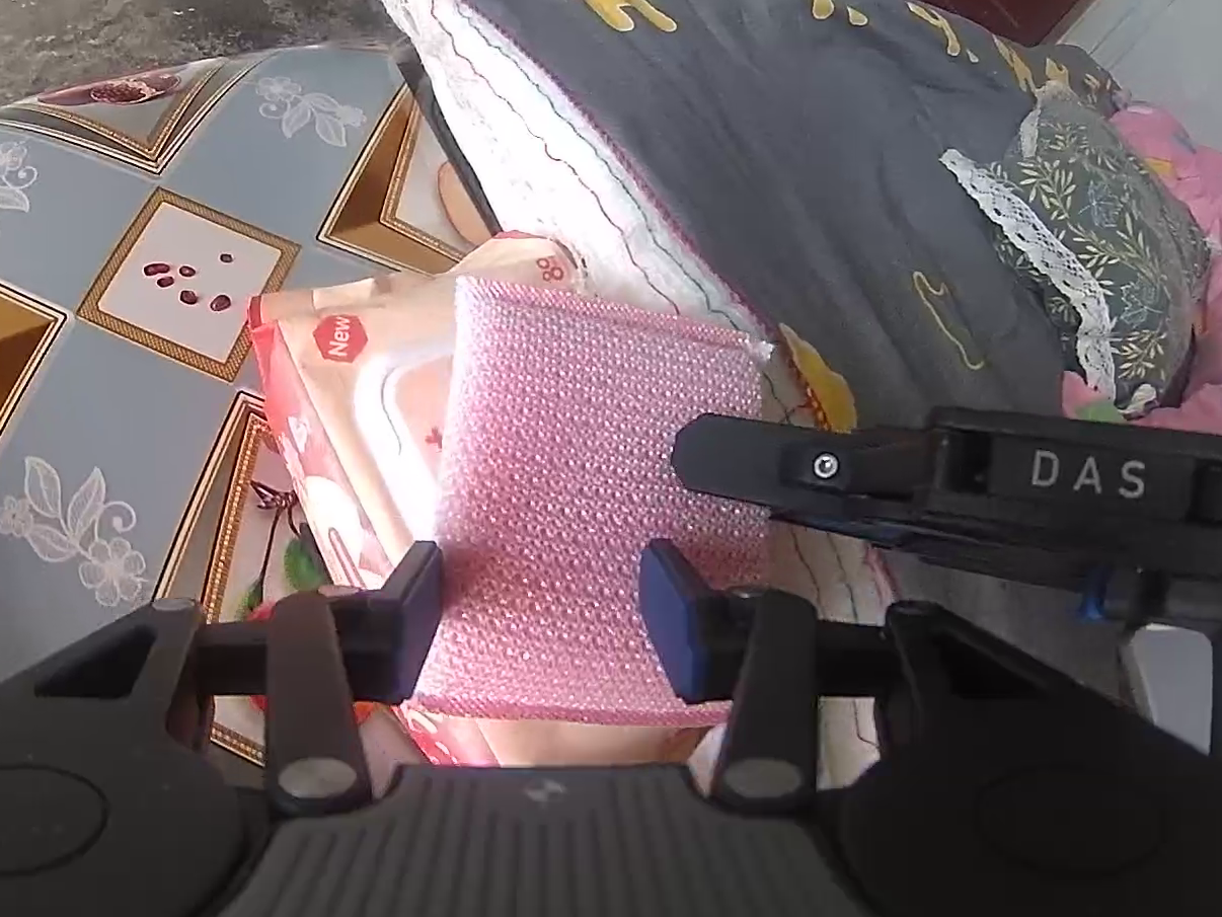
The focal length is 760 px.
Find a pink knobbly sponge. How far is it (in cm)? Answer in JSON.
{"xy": [571, 396], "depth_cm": 16.4}
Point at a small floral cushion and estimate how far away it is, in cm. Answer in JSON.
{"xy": [1112, 254], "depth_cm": 39.8}
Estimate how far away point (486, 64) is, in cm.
28.7
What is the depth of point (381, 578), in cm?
19.3
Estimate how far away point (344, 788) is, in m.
0.057
